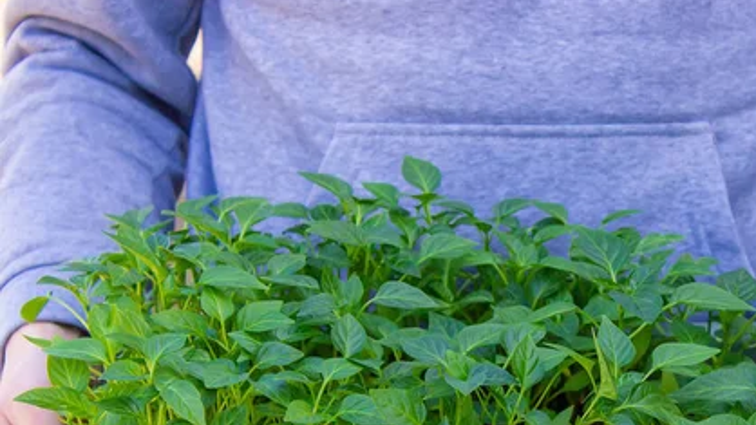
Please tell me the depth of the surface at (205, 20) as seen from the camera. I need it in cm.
135.4 cm.
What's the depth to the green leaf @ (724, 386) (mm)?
1013 mm.
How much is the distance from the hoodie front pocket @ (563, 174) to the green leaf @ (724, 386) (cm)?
31.8 cm.
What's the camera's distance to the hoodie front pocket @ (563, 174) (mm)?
1291 mm.
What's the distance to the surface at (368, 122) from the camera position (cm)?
128.4 cm.
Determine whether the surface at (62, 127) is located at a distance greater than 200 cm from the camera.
No.
